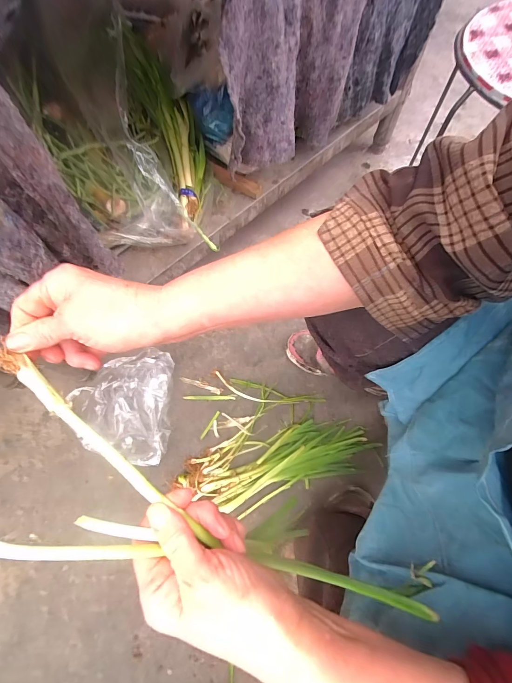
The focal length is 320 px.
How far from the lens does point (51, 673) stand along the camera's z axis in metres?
0.587

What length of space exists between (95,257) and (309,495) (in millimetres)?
603

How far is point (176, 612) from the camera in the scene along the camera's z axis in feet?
0.591

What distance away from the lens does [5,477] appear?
70.0cm

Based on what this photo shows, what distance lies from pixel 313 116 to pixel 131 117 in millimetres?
379

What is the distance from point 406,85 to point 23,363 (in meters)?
0.989

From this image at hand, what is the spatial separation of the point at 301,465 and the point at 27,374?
0.567m

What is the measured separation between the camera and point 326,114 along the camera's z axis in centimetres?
62.2

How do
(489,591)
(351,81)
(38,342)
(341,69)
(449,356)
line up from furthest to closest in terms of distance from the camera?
(351,81) > (341,69) > (449,356) > (489,591) > (38,342)

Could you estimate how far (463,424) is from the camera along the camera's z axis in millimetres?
317

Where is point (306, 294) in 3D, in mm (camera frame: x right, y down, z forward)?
(40, -37, 253)

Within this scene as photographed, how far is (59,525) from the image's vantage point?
0.686 metres

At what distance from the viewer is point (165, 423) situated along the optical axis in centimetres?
70.5

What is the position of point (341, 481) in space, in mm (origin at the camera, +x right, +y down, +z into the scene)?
(179, 292, 669)

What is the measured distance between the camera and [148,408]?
0.693 m

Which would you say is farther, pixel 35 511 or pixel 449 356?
pixel 35 511

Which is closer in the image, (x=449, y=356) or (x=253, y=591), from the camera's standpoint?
(x=253, y=591)

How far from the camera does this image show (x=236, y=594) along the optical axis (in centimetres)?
18.0

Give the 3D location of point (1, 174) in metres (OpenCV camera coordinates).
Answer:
(-0.270, -0.177, 0.341)

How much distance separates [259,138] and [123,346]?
50.5cm

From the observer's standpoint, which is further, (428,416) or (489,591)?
(428,416)

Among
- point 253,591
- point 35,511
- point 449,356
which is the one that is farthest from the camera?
point 35,511

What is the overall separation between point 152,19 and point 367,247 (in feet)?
2.709
